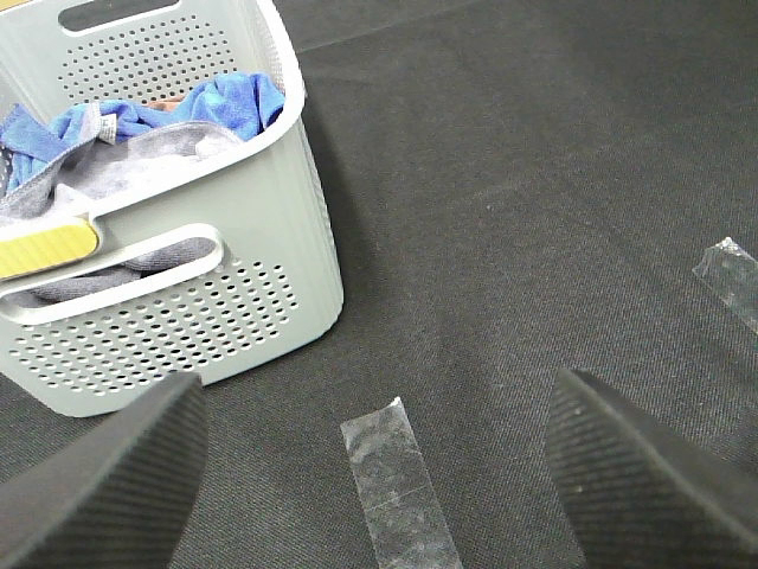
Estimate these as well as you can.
Only counting the approach direction, the grey perforated laundry basket at (278, 236) is forward of the fingertip plane by 0.233 m.
With respect to the fingers, the grey perforated laundry basket at (278, 236) is located on the left.
The horizontal offset in the image from the tool tip to the bright blue cloth at (224, 101) is 0.126 m left.
Projected onto the approach axis, the distance from the fingertips to the bright blue cloth at (224, 101) comes to 0.424 m.
In tool coordinates, the vertical delta from the gripper's pointing axis to the bright blue cloth at (224, 101) is 0.019 m up.
